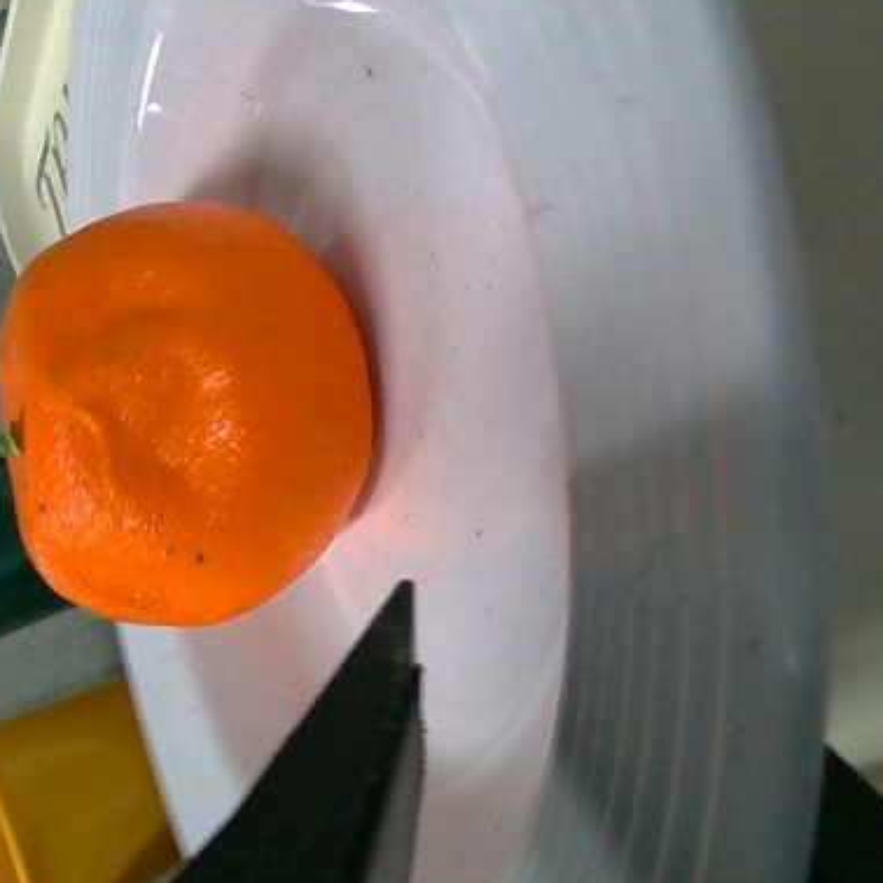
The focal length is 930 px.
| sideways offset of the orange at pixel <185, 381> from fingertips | left 4.4 centimetres |
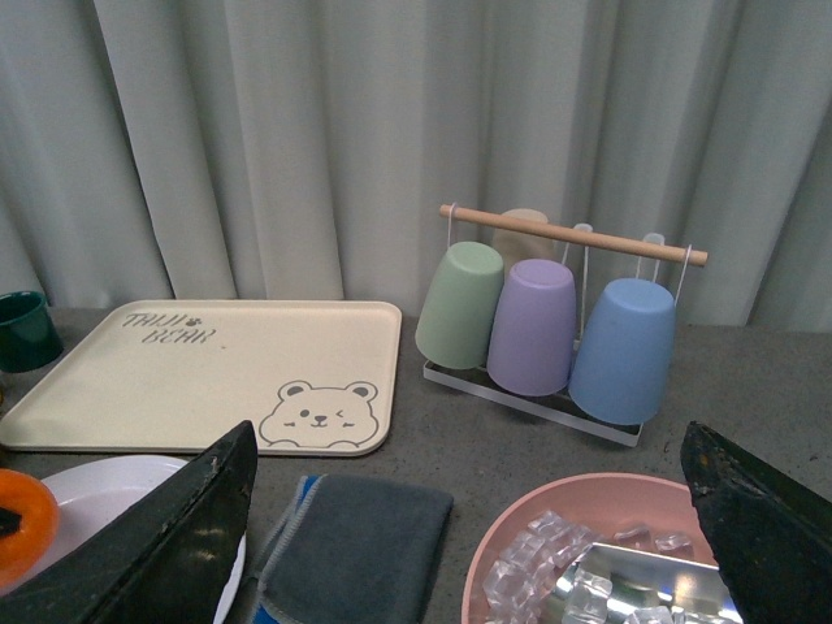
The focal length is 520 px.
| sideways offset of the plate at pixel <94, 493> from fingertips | left 27.0 centimetres |
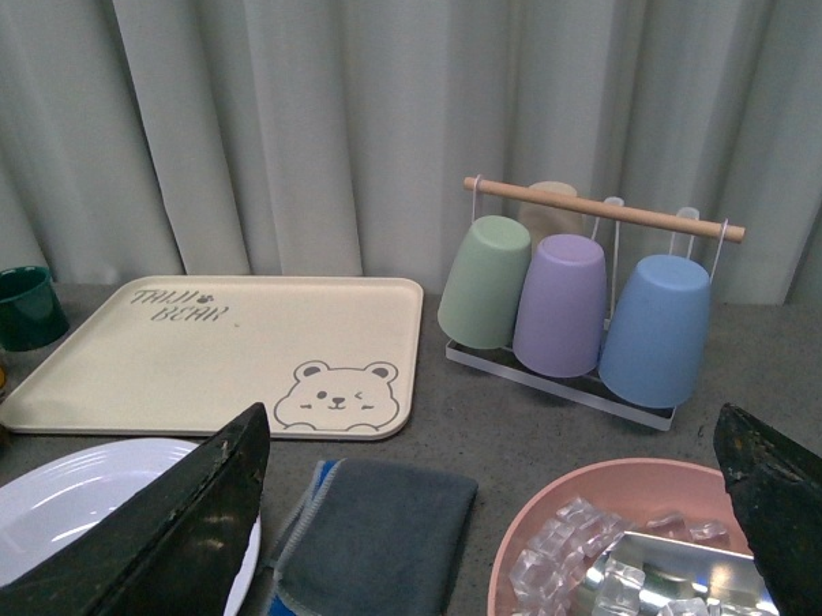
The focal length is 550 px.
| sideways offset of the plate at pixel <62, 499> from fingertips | left 28.8 centimetres |
